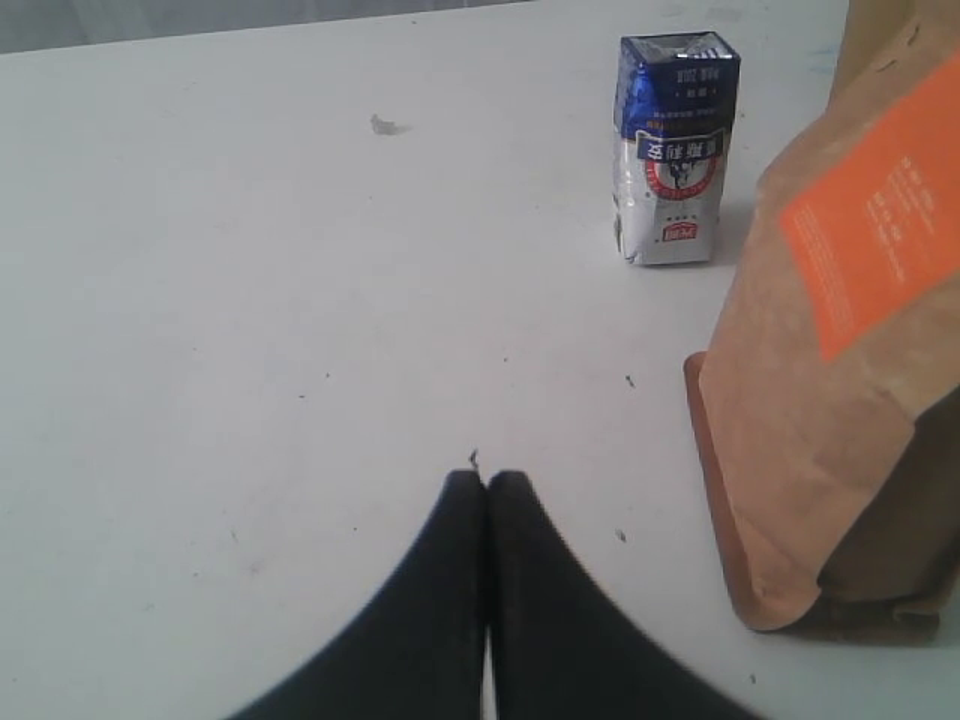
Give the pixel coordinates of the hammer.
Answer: I can't answer that: there isn't a hammer in the photo.
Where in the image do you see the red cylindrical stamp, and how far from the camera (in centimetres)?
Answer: No red cylindrical stamp in view, so I can't say.
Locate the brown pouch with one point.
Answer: (x=855, y=345)
